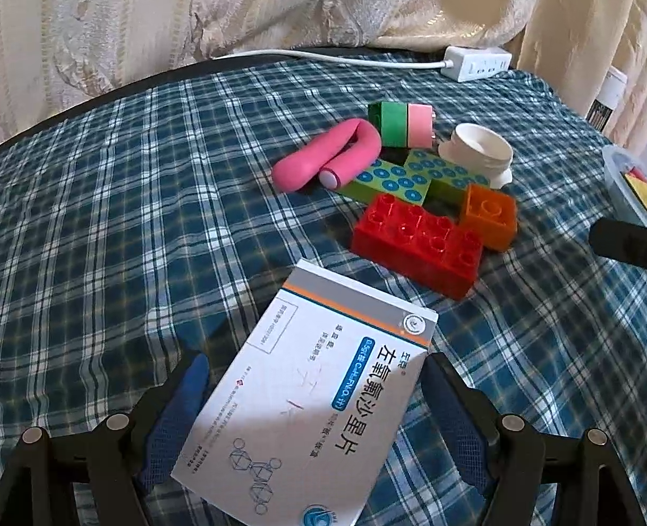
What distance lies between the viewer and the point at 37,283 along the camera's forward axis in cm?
13.9

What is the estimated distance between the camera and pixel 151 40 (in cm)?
27.1

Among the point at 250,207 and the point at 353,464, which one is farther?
the point at 250,207

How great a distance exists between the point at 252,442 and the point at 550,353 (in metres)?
0.149

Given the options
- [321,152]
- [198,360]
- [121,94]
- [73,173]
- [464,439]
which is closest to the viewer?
[464,439]

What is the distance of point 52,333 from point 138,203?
3.80 inches

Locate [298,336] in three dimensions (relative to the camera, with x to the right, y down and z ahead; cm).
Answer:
(-0.9, 2.7, 11.7)

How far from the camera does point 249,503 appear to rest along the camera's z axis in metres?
0.079

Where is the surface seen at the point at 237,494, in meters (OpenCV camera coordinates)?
(-0.026, 0.072, 0.081)

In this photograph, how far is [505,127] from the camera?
0.287 m

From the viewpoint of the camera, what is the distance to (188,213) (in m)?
0.176

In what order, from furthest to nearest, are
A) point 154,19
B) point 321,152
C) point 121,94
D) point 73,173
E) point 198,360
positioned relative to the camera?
1. point 121,94
2. point 154,19
3. point 73,173
4. point 321,152
5. point 198,360

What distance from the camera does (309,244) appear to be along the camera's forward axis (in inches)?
6.64

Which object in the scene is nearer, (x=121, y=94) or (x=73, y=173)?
(x=73, y=173)

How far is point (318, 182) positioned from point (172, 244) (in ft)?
0.313

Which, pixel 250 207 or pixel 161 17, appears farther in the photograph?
pixel 161 17

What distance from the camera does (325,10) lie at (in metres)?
0.303

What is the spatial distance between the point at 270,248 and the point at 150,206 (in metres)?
0.085

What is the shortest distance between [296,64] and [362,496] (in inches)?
15.88

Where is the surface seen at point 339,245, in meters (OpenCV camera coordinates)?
(0.008, -0.009, 0.170)

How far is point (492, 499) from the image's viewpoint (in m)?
0.048

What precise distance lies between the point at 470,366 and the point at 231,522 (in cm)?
11.9

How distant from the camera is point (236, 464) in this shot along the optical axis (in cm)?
8.7
